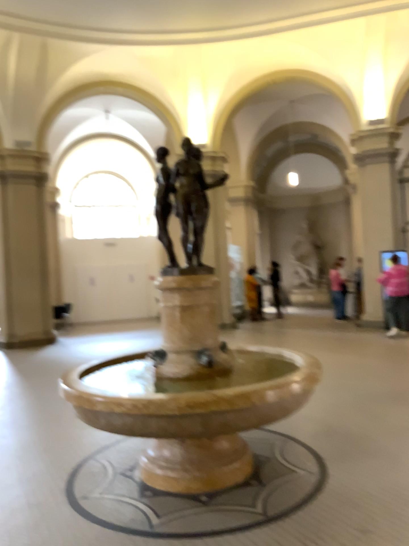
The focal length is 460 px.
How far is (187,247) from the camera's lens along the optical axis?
358 centimetres

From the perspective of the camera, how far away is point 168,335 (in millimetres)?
3479

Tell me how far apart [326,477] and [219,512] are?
2.77ft

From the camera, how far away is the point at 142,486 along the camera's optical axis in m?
3.28

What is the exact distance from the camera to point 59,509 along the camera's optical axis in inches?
120

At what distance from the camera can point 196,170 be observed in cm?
347

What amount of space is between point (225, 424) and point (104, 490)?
3.89 ft

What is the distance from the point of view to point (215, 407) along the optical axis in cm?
269

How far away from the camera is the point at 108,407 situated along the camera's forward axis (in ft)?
9.14

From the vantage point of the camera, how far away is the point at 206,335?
347 cm

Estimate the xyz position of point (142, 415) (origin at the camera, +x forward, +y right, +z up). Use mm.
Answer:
(2709, -368, -849)

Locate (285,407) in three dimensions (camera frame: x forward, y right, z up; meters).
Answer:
(2.84, 0.49, -0.84)

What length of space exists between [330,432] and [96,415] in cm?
223

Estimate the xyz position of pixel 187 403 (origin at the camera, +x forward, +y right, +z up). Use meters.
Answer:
(2.67, -0.10, -0.76)

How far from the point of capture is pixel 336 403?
4852mm

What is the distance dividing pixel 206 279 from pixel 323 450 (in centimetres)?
172

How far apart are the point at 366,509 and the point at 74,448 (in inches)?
98.7
